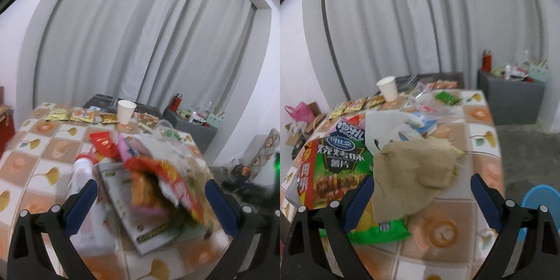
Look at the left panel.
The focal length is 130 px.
How wide do my fingers need to spread to hold the white paper cup at (125, 111) in centimetres? Answer in a sentence.
=> Width-wise, the white paper cup at (125, 111) comes in at 6.9 cm.
Looking at this photo, what's the depth of the white paper cup at (125, 111) in centimetres? Answer in a sentence.
=> Measured from the camera, the white paper cup at (125, 111) is 51.9 cm away.
The white paper cup at (125, 111) — real length in centimetres? Answer in a sentence.
=> Based on the photo, the length of the white paper cup at (125, 111) is estimated at 10.4 cm.
What is the true 3D distance from the white paper cup at (125, 111) to the white bottle at (81, 172) in centimetres? Answer in a sentence.
=> The distance of the white paper cup at (125, 111) from the white bottle at (81, 172) is about 35.9 cm.
distance from camera to the white bottle at (81, 172) in centimetres? Answer in a sentence.
=> The distance between the camera and the white bottle at (81, 172) comes out to 21.2 cm.
